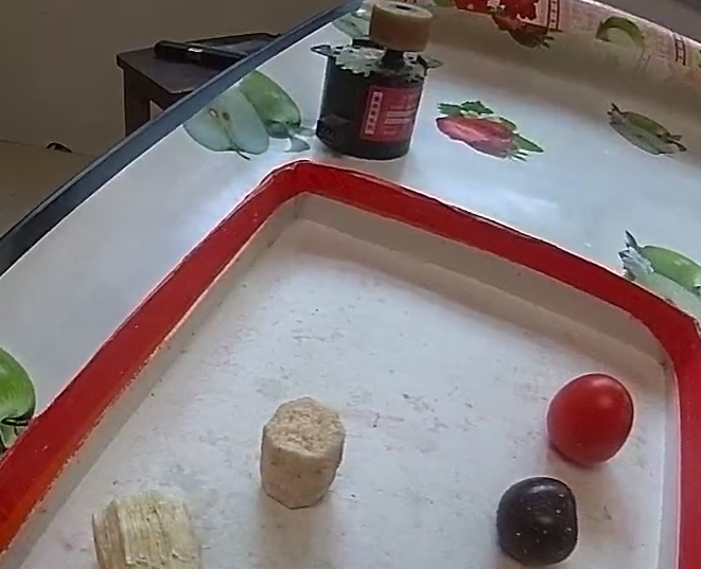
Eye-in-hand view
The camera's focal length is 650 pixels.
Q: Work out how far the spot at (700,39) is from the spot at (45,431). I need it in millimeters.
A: 1434
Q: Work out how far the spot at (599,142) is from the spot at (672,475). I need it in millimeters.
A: 328
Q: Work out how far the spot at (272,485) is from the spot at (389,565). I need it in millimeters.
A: 44
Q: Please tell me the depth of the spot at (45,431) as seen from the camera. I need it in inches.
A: 6.7
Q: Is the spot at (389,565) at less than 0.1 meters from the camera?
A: No.
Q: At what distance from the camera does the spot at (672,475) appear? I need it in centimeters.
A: 23.0
